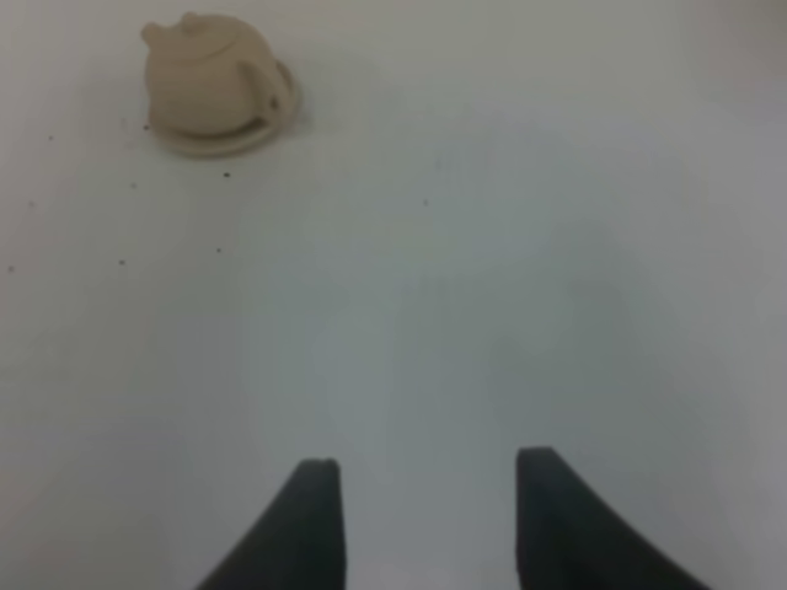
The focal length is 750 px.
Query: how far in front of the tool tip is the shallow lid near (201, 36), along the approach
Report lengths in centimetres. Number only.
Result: 40.2
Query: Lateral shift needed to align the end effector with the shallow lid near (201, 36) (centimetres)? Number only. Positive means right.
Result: -11.2
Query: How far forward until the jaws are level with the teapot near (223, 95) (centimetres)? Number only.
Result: 40.0
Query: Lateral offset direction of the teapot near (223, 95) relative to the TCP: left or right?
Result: left
